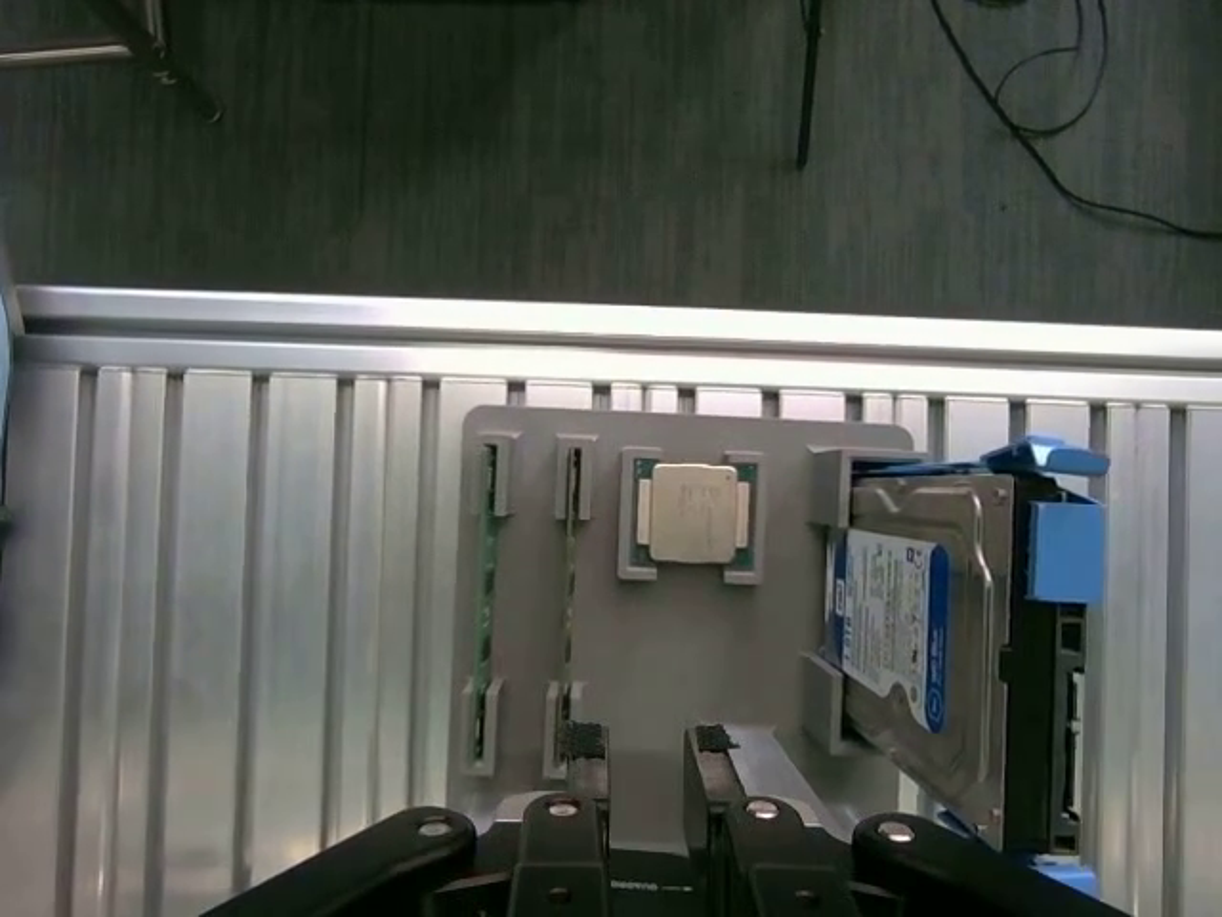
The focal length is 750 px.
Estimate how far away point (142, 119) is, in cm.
117.8
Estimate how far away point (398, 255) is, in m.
1.186
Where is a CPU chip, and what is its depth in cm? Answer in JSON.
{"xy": [688, 516], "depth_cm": 33.1}
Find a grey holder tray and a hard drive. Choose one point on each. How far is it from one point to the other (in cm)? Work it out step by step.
Grey holder tray: pixel (650, 669), depth ≈ 34.1 cm
Hard drive: pixel (915, 629), depth ≈ 24.7 cm
Difference across the image ≈ 9.1 cm
Depth difference = 34.1 - 24.7 = 9.4 cm
Total distance = sqrt(difference across the image^2 + depth difference^2) = sqrt(9.1^2 + 9.4^2) = 13.1 cm
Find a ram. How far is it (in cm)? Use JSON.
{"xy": [569, 623], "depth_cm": 33.8}
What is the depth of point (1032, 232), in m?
1.238
